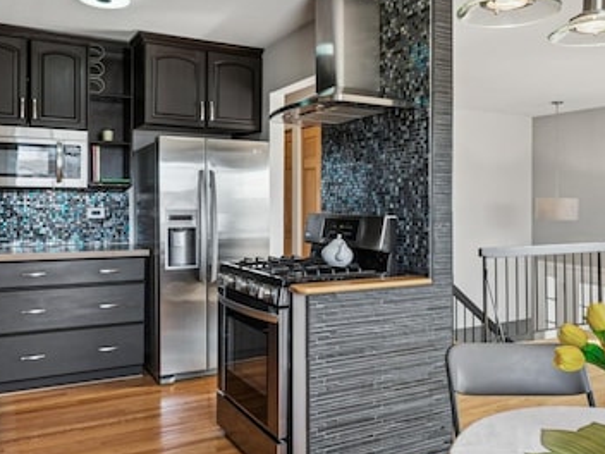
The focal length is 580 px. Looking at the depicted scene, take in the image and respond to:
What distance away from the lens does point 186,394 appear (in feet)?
12.3

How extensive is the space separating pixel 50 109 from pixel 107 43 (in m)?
0.66

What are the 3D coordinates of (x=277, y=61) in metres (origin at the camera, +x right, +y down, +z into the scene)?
(-0.18, -1.22, 4.19)

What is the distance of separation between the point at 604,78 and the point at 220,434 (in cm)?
488

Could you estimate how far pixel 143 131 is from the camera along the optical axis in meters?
4.36

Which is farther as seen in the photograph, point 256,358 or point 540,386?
point 256,358

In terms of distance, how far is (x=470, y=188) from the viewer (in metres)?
7.63

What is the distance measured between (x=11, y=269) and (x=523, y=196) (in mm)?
6698

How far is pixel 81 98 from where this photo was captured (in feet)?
13.6

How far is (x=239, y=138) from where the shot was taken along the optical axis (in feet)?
15.3

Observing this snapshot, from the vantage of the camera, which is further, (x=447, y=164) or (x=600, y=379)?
(x=600, y=379)

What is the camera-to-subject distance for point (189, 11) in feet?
11.6

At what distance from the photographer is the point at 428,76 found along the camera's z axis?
2.68 metres

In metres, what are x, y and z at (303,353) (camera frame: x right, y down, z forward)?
(0.00, 0.52, 2.41)

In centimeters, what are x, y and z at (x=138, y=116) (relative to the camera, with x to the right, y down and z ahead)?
(-120, -82, 422)

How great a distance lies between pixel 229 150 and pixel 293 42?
878 mm

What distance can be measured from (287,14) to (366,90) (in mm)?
956

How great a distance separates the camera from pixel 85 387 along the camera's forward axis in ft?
12.7

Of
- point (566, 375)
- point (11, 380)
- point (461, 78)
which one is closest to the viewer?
point (566, 375)

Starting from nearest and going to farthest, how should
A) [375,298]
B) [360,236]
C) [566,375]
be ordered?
[566,375]
[375,298]
[360,236]

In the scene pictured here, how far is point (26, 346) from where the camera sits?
3.74 meters

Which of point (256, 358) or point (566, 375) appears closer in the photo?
point (566, 375)

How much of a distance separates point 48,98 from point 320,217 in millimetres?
2178
